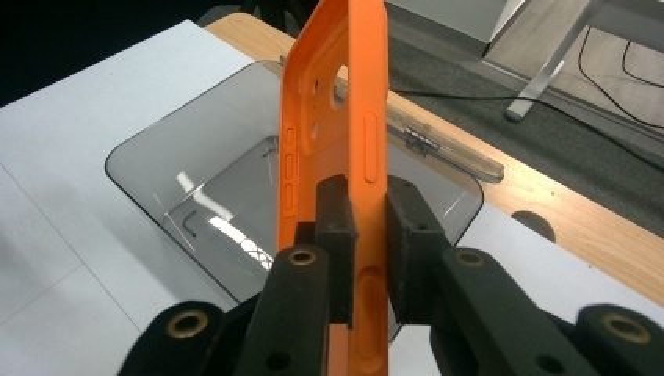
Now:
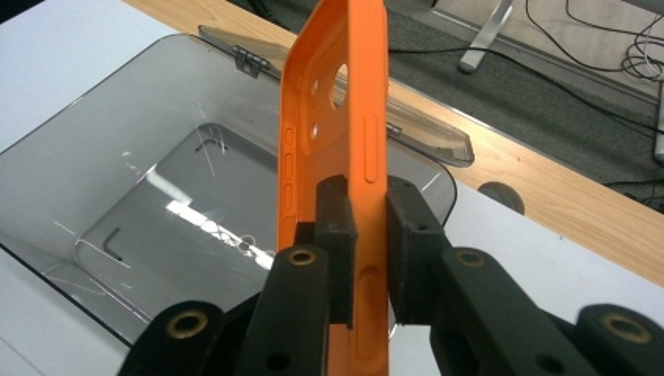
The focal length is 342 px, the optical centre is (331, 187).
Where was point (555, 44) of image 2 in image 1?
[609, 99]
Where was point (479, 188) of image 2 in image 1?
[512, 215]
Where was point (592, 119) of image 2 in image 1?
[650, 177]
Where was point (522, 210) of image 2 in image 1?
[553, 239]
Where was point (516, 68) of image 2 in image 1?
[565, 119]
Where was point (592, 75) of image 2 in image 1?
[650, 133]
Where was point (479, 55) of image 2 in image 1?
[527, 105]
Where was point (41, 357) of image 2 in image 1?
[128, 303]
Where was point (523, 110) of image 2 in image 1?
[572, 161]
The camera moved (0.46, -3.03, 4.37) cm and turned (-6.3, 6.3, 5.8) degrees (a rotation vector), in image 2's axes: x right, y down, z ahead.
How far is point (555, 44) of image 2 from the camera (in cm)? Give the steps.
Match in image 1: (609, 99)
Lens distortion: small
Corrected for the turn = (609, 99) rotated by (6.3, -6.3, -5.8) degrees = (549, 41)
Shift in x = 549 − 555 = -6 px, too small to triangulate
Depth by eye ≈ 153.5 cm
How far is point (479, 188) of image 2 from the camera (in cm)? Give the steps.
Match in image 1: (512, 215)
Lens distortion: small
Corrected for the turn = (512, 215) rotated by (6.3, -6.3, -5.8) degrees = (466, 161)
Shift in y = 161 − 188 = -27 px
Pixels from centre = 161 − 187 = -26 px
Depth = (focal length × move down − pixels from centre × move ahead) ÷ shift = (342 × (-3.03) − (-26) × 4.37) ÷ (-27) = (-1036.26 − (-113.62)) ÷ (-27) = -922.64 ÷ (-27) = 34.2 cm
